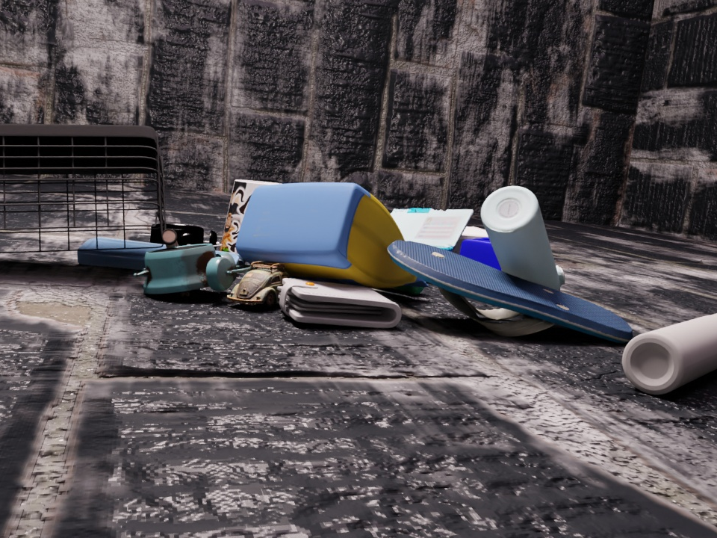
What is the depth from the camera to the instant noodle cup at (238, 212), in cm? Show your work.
Opposite edges: (266, 181), (221, 250)
Physical size across the view ~ 13.5 cm
Size in the image = sqrt((266 - 221)**2 + (250 - 181)**2) = 82 px
Focal length ~ 690 px
Distance from the camera = focal length * physical size / size in the image = 690 * 13.5 / 82 = 113.6 cm
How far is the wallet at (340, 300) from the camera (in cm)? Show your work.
Opposite edges: (278, 298), (401, 313)
Physical size across the view ~ 13.5 cm
Size in the image = sqrt((401 - 278)**2 + (313 - 298)**2) = 124 px
Distance from the camera = focal length * physical size / size in the image = 690 * 13.5 / 124 = 75.1 cm
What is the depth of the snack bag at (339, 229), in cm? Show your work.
Opposite edges: (236, 251), (416, 279)
Physical size across the view ~ 22.7 cm
Size in the image = sqrt((416 - 236)**2 + (279 - 251)**2) = 182 px
Distance from the camera = focal length * physical size / size in the image = 690 * 22.7 / 182 = 86.1 cm
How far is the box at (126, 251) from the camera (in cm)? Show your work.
Opposite edges: (85, 241), (164, 247)
Physical size across the view ~ 11.1 cm
Size in the image = sqrt((164 - 85)**2 + (247 - 241)**2) = 79 px
Distance from the camera = focal length * physical size / size in the image = 690 * 11.1 / 79 = 96.9 cm
